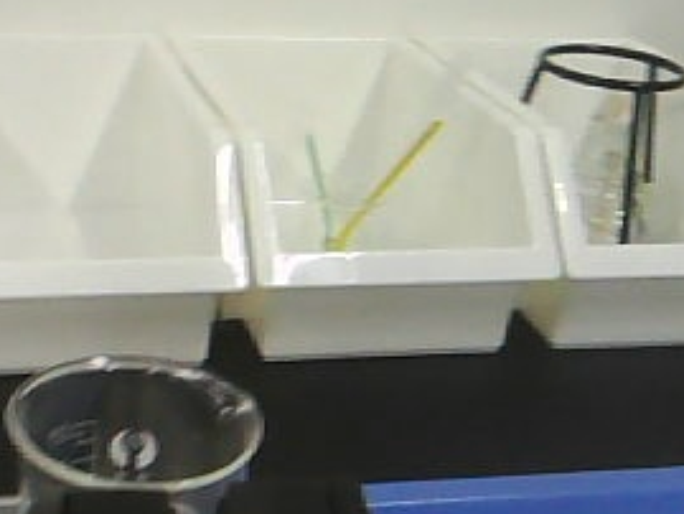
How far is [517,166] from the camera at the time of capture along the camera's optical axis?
64.2 cm

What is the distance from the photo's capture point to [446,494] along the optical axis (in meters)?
0.480

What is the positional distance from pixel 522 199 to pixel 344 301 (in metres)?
0.104

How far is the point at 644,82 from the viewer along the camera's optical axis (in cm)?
68.7

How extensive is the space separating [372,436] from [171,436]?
0.186m

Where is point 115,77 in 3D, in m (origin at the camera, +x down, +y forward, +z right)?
(-0.108, 0.741, -0.135)

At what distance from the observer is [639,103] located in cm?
68.3

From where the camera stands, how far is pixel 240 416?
0.390 metres

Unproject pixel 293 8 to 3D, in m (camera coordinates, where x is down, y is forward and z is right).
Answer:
(-0.153, 0.776, -0.030)

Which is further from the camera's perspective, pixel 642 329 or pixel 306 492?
pixel 642 329

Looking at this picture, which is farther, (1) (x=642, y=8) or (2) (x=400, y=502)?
(1) (x=642, y=8)

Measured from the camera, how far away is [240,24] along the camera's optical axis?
2.521ft

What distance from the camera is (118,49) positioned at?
736 mm

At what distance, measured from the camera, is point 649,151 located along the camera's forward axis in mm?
698

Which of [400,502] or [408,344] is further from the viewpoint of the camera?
[408,344]

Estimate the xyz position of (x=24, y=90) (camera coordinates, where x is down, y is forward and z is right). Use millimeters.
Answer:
(-99, 728, -188)

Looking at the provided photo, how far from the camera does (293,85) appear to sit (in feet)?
2.571

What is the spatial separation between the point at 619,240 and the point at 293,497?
604 millimetres

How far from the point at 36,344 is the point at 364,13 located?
33.1cm

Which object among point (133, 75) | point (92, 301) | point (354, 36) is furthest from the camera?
point (354, 36)

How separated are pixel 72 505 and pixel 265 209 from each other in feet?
1.549

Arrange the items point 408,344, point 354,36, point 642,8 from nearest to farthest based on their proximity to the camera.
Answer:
point 408,344 → point 354,36 → point 642,8

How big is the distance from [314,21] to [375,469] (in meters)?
0.336
